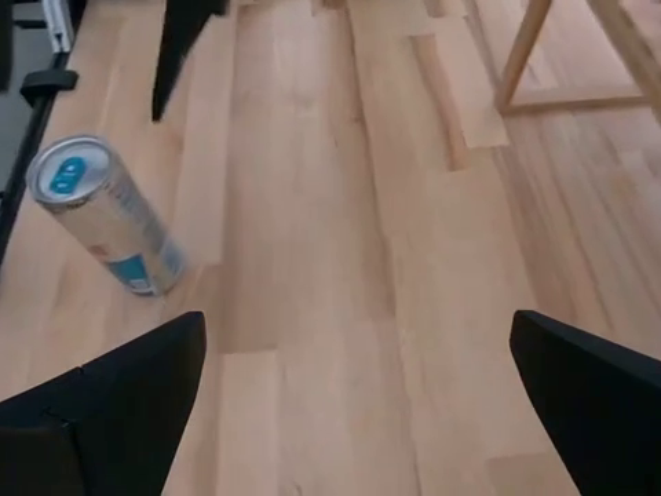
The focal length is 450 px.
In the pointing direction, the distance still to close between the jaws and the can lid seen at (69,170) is 16.3 centimeters.
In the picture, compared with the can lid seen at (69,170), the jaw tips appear lower.
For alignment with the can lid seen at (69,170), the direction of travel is left.
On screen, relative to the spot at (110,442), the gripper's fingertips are higher.
